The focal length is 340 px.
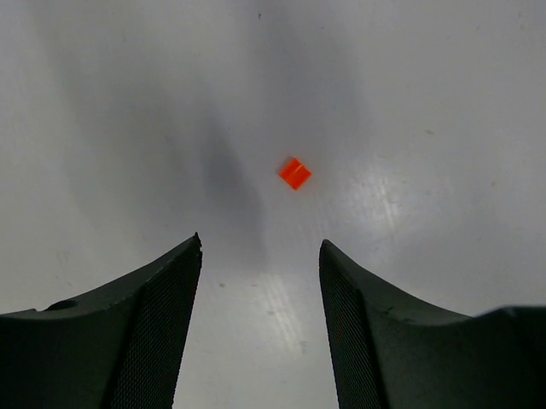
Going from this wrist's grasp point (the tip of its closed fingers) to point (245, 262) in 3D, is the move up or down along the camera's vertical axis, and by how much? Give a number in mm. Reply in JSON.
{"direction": "down", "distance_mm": 22}

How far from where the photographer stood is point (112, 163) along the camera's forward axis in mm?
228

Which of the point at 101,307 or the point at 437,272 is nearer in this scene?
the point at 101,307

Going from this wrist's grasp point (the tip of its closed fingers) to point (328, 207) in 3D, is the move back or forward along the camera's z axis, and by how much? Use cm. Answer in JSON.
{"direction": "forward", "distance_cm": 8.3}

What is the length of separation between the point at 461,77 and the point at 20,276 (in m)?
0.34

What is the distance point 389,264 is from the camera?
238 mm

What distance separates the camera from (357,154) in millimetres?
228

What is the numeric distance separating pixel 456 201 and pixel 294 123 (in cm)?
12.6

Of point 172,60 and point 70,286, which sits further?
point 70,286

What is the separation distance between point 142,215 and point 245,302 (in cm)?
9.6

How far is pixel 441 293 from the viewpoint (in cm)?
24.1

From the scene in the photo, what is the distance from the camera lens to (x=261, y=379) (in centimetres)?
25.0

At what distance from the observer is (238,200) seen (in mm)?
232

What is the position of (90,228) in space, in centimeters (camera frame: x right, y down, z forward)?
(-12.8, 1.6, 23.4)

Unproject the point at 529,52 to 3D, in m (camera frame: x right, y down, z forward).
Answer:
(0.171, -0.103, 0.220)

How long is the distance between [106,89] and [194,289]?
0.16 meters

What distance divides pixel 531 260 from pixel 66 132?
0.34 m

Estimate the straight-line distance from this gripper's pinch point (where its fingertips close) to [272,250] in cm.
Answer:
8.8

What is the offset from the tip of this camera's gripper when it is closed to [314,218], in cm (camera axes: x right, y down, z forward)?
(3.6, -0.9, 8.4)

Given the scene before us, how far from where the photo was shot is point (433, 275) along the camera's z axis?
0.24 metres

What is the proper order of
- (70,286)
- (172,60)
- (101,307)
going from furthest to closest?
(70,286) → (172,60) → (101,307)

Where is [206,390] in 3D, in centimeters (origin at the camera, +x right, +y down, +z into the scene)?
(-4.9, 14.0, 25.1)

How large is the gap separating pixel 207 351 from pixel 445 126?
0.765ft

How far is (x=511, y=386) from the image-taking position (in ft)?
0.12

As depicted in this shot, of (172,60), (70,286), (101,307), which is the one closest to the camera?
(101,307)

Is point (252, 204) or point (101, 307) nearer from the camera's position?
point (101, 307)

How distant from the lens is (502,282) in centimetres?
24.1
